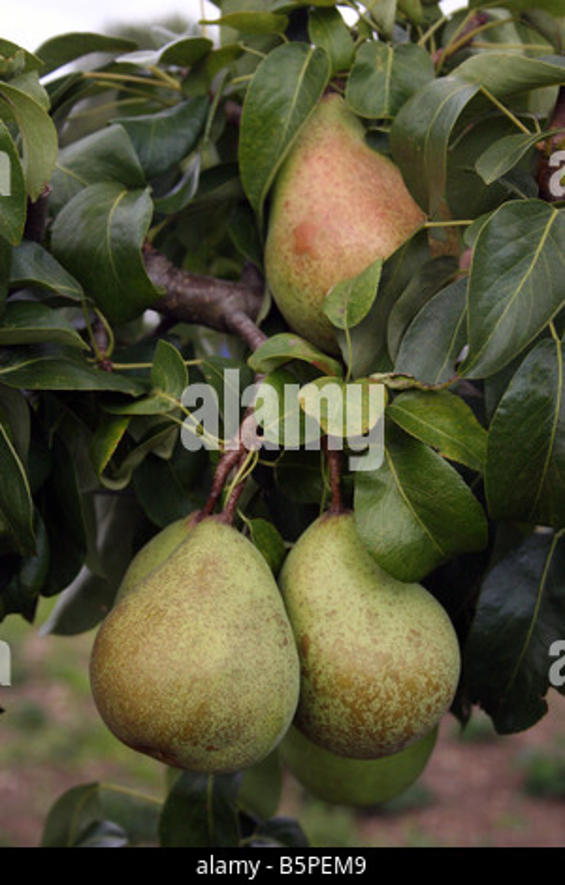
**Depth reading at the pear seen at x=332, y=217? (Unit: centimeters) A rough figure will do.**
56 cm or so.

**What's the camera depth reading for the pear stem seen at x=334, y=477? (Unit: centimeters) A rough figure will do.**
53 cm from the camera.

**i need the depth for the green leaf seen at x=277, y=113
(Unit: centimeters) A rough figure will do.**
Roughly 56 cm from the viewpoint.

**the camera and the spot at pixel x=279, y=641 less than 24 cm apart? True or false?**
False

